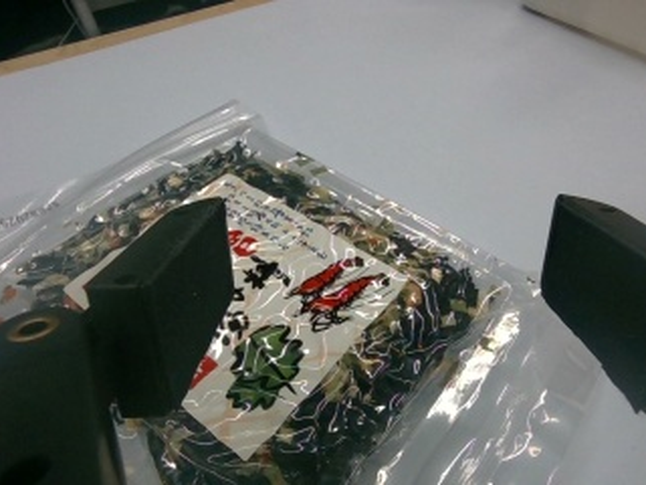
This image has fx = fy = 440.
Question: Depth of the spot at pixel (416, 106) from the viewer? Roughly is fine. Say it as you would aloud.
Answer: Thirty-one centimetres

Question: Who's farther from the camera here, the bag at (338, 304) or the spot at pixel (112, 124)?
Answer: The spot at pixel (112, 124)

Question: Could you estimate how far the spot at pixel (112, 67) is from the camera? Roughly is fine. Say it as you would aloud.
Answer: Thirty-six centimetres

